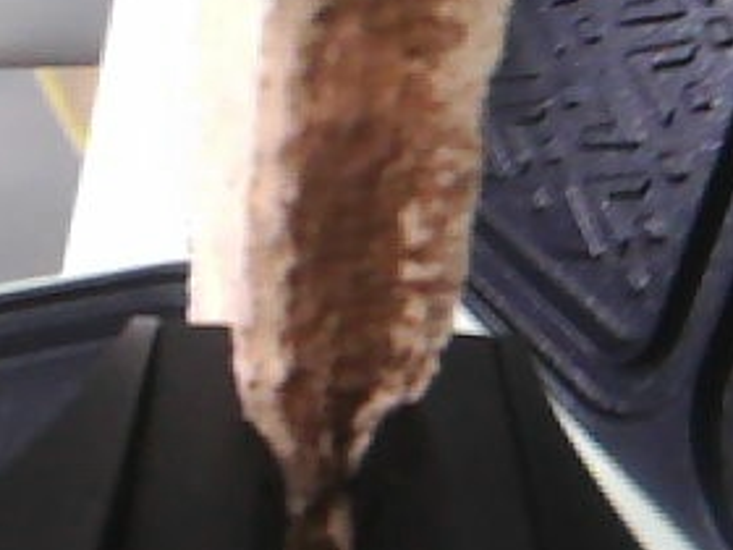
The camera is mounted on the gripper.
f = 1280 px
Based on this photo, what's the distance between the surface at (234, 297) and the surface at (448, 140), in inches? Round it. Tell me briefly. From the surface at (234, 297) to the surface at (448, 140) it is 1 in.
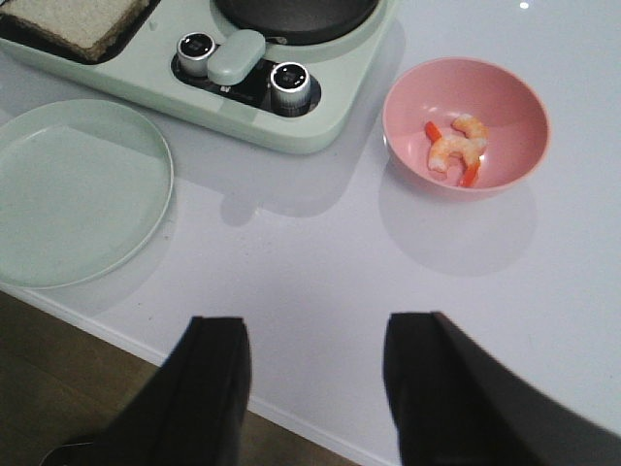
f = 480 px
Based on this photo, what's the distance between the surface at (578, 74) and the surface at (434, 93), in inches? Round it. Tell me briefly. From the surface at (578, 74) to the surface at (434, 93) it is 7 in.
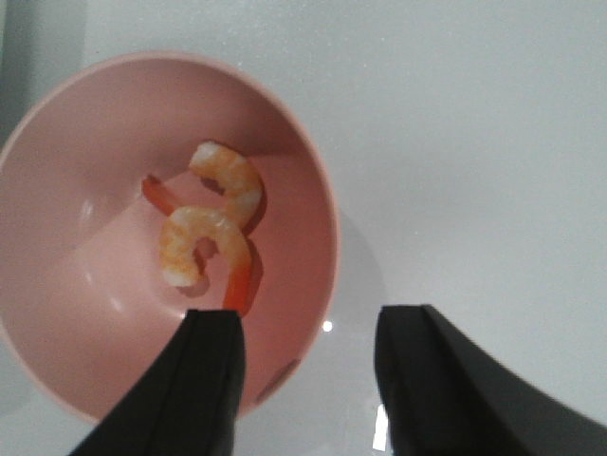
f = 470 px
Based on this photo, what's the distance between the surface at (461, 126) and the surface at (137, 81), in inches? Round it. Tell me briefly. From the surface at (461, 126) to the surface at (137, 81) it is 5 in.
